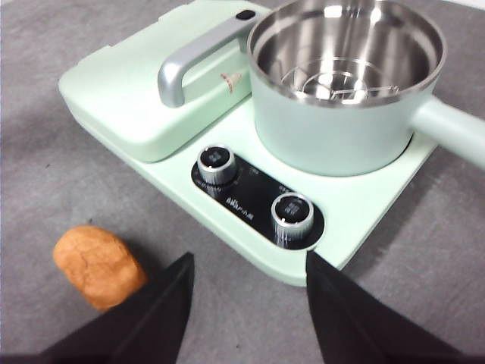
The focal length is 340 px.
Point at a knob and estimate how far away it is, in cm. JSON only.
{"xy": [216, 161], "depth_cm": 30.1}
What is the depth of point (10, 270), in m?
0.335
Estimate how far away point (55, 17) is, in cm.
65.7
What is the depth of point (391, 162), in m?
0.309
